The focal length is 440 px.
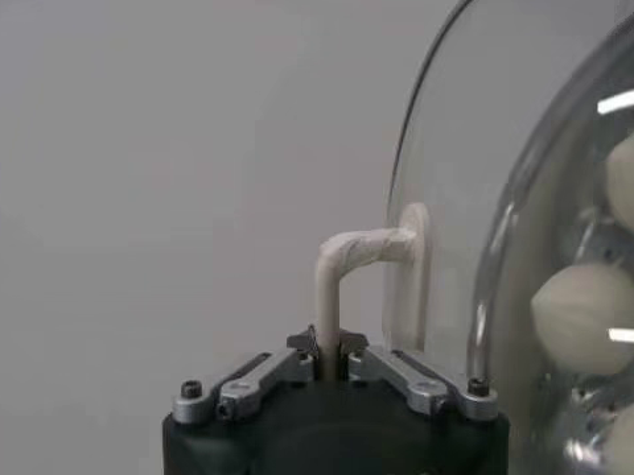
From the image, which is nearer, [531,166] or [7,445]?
[531,166]

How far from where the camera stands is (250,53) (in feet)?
1.815

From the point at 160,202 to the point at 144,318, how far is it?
0.462 feet

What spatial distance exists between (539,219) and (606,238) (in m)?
0.043

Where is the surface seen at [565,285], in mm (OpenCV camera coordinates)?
(165, 32, 293)

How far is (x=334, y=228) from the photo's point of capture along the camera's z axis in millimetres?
547

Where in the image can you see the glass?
(495, 152)

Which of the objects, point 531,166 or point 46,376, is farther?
point 46,376

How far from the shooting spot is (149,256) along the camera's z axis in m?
0.516

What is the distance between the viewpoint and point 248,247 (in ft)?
1.748

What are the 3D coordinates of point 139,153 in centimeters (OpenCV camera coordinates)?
(-21.8, -10.3, 52.3)

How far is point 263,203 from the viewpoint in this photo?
53.9cm

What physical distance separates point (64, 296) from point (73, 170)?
0.150 m

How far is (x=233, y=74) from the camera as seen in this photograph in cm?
54.8

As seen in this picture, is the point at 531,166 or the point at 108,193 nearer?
the point at 531,166

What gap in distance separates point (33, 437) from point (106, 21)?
506 mm

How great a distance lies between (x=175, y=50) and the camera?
1.773ft

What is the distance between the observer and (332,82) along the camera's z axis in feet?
1.847
